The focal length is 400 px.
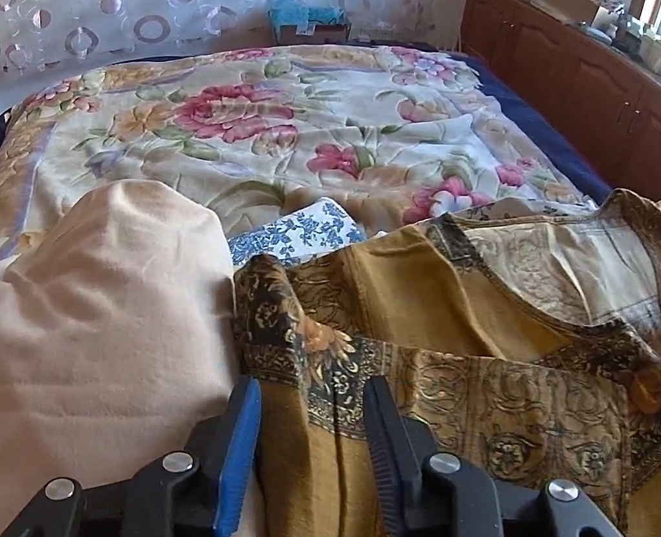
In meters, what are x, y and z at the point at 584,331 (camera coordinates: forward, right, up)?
(0.176, 0.132, -0.030)

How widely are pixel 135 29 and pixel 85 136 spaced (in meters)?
1.015

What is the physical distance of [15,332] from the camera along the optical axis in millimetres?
114

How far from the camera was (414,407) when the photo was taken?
153 millimetres

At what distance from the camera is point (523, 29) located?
140.0cm

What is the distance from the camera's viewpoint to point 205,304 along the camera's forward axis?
13.9 cm

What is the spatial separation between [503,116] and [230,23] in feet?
4.056

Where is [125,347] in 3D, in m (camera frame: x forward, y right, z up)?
(0.115, -0.065, -0.025)

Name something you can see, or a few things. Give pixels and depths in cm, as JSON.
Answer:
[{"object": "shirt", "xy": [483, 406], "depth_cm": 15.7}]

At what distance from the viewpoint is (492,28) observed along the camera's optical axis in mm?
1574

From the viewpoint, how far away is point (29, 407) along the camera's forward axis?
99mm

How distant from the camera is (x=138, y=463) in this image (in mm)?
95

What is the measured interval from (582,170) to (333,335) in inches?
36.27

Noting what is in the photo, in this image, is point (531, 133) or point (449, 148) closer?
point (449, 148)

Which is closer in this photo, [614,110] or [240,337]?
[240,337]

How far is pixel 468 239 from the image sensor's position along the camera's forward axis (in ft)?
0.712

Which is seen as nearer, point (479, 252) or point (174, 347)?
point (174, 347)

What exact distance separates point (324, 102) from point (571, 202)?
0.574 metres
